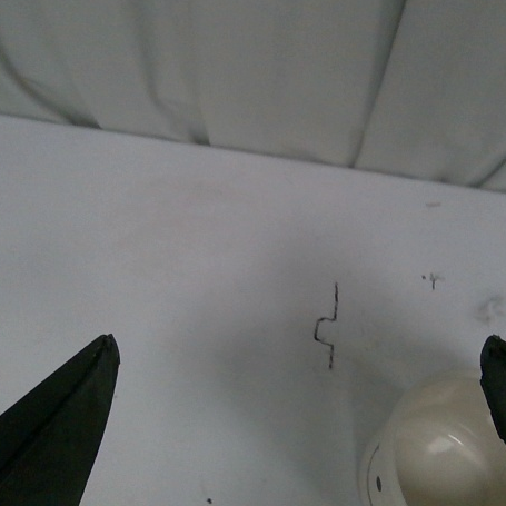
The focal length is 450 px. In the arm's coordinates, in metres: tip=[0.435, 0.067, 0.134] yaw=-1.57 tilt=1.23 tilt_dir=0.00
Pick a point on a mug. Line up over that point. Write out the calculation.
Mug: pixel (439, 452)
Going straight down, the gripper lands: below the image
Error right in the image: about 0.119 m
Error up in the image: about 0.034 m
Image right, in the arm's axes = (cos(yaw), sin(yaw)) = (cos(-1.57), sin(-1.57)) = (0.001, -1.000)
Image up, in the arm's axes = (-sin(yaw), cos(yaw)) = (1.000, 0.001)
Move = error right * image right + error up * image up = 0.119 * (0.001, -1.000) + 0.034 * (1.000, 0.001) = (0.034, -0.119) m
Target = tip + move = (0.435, 0.067) + (0.034, -0.119) = (0.469, -0.052) m
Length of the move = sqrt(0.034^2 + (-0.119)^2) = 0.124 m
Lined up before the move (within 0.02 m)? 0.124 >= 0.02, so no
